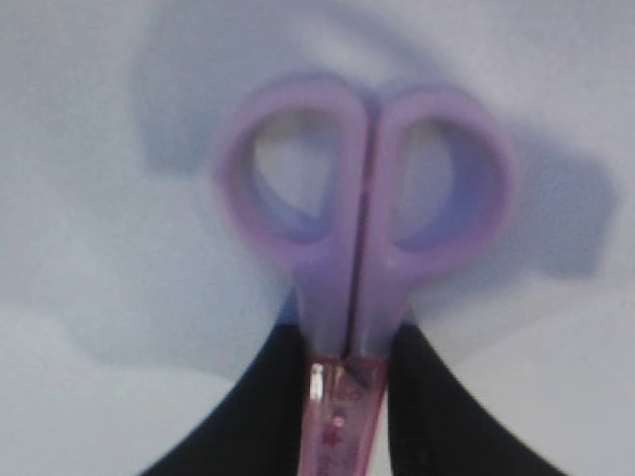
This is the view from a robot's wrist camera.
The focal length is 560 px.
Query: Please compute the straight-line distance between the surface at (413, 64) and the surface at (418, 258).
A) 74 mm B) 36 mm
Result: B)
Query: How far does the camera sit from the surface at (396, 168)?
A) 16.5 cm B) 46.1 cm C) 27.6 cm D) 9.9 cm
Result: D)
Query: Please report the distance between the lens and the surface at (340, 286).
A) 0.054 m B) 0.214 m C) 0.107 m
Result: C)
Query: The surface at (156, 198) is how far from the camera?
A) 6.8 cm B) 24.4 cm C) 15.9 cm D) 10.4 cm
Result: D)
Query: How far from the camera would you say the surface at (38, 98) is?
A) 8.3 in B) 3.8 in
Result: B)
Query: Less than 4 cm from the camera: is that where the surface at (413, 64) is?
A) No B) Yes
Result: A)
